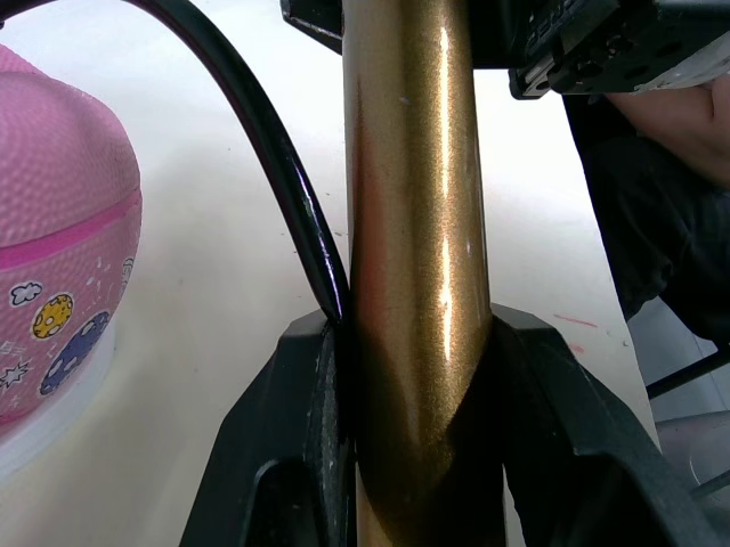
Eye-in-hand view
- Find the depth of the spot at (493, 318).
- 8.1cm
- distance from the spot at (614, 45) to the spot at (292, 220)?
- 9.3cm
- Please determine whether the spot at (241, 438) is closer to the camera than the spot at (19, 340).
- yes
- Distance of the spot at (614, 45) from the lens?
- 11.2cm
